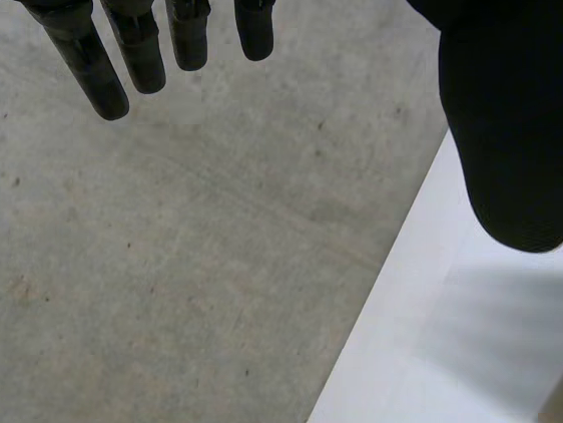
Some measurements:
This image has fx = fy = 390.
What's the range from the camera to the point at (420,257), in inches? approx. 17.7 in
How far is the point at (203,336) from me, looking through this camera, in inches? approx. 20.3 in
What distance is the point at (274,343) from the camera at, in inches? approx. 20.7 in
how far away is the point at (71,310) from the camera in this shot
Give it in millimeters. approx. 498 mm
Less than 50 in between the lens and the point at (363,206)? yes
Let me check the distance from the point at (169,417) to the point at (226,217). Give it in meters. approx. 0.270 m
